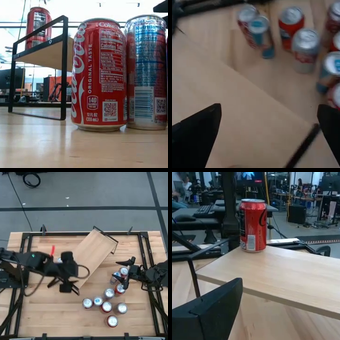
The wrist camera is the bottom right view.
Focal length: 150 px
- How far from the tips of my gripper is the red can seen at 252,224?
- about 267mm
